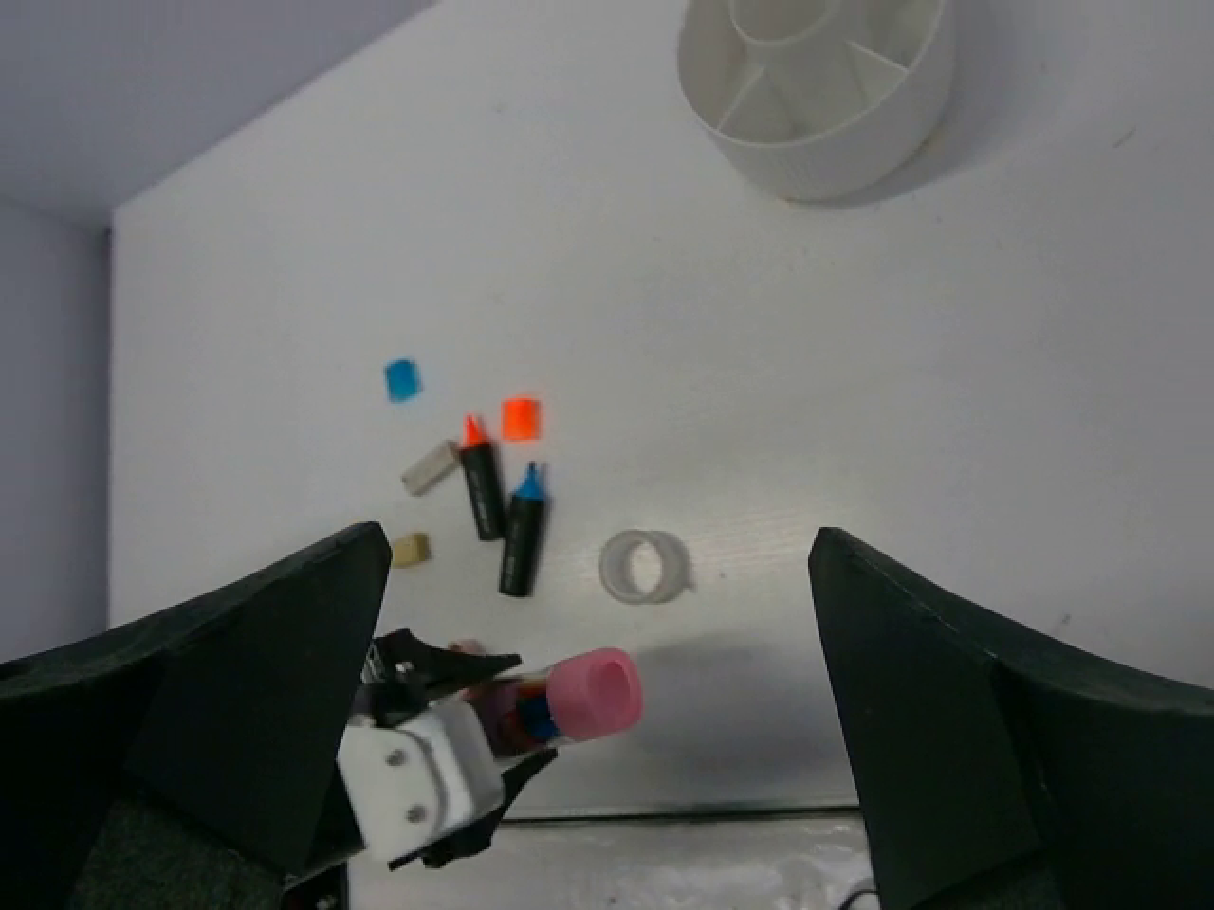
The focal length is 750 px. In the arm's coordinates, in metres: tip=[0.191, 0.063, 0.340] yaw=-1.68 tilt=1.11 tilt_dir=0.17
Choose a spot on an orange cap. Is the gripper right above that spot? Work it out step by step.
Orange cap: at (522, 419)
Spot straight below the gripper: (891, 564)
Offset right in the image ≈ -0.257 m
Offset up in the image ≈ 0.110 m
Image right, in the arm's axes = (cos(yaw), sin(yaw)) = (cos(-1.68), sin(-1.68)) = (-0.109, -0.994)
Image up, in the arm's axes = (-sin(yaw), cos(yaw)) = (0.994, -0.109)
Move = offset right · image right + offset up · image up = -0.257 · (-0.109, -0.994) + 0.110 · (0.994, -0.109) = (0.137, 0.243) m
Target = tip + move = (0.191, 0.063) + (0.137, 0.243) = (0.328, 0.306) m
Length of the move = √(0.137² + 0.243²) = 0.279 m
Lined up (within 0.02 m)? 0.279 ≥ 0.02, so no
